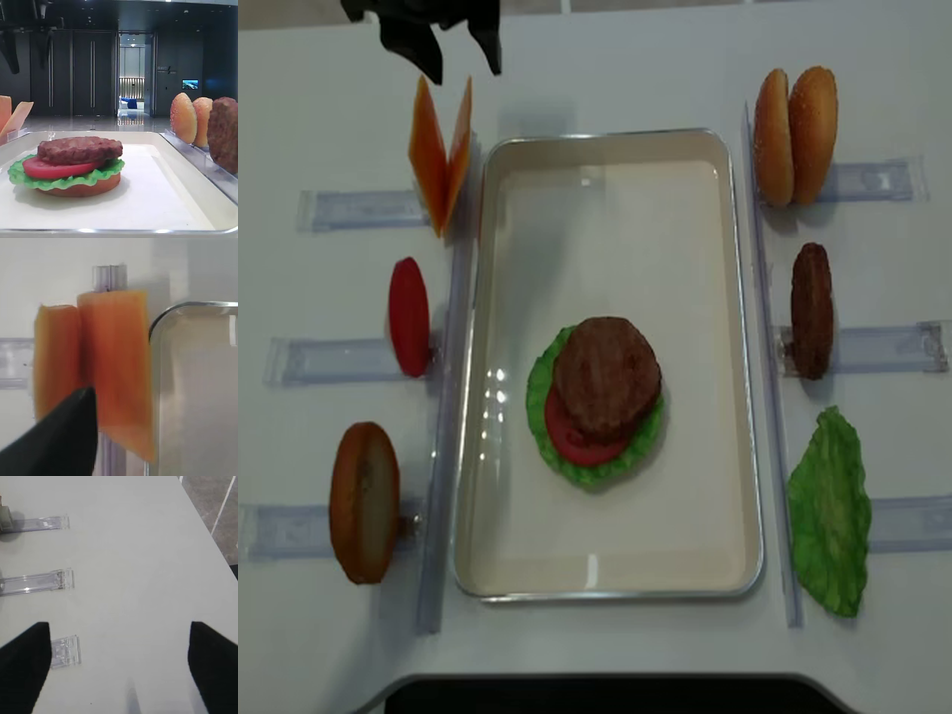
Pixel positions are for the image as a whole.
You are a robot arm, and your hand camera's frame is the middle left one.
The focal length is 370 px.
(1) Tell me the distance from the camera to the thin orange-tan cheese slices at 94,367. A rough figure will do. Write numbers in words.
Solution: Twenty-two centimetres.
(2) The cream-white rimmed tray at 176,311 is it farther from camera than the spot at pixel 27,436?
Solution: Yes.
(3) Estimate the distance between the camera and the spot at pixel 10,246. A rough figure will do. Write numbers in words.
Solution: Twenty-six centimetres.
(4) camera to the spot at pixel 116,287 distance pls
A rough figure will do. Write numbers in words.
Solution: Twenty-six centimetres.
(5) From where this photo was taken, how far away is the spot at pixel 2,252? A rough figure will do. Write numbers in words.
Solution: Twenty-six centimetres.
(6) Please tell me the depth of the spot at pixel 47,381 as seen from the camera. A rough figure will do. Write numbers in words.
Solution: Eighteen centimetres.
